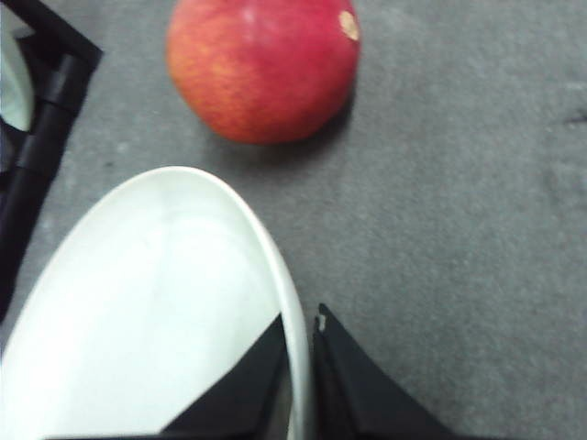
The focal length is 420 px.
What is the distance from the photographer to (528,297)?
14.0 cm

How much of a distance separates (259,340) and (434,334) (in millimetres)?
74

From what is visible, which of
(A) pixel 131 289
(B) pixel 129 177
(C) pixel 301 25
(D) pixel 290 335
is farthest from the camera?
(B) pixel 129 177

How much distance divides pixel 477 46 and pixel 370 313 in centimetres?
12.3

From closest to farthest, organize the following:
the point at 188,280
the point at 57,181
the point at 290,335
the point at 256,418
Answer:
the point at 256,418 → the point at 290,335 → the point at 188,280 → the point at 57,181

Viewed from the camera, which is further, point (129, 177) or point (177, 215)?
point (129, 177)

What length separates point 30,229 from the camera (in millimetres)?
277

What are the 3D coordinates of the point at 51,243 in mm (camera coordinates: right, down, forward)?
(-161, 15, 266)

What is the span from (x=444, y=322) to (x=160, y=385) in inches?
5.12

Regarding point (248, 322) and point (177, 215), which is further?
point (177, 215)

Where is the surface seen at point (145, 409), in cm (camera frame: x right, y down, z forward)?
(-7.3, 8.7, 19.2)

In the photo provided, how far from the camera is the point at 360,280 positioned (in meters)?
0.167

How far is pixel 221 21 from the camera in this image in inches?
5.84

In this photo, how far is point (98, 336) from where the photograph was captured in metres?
0.221

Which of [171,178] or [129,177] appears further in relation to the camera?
[129,177]

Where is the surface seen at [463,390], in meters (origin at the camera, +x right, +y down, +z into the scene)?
(0.052, 0.057, 0.139)

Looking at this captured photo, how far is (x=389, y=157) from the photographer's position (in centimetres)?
18.0

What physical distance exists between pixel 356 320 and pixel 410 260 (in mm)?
31

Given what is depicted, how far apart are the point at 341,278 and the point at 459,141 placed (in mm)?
73

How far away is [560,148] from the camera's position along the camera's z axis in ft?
0.497

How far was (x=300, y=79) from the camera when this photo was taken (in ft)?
0.505

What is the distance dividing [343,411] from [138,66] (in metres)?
0.282

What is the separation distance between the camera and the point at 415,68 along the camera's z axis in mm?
190
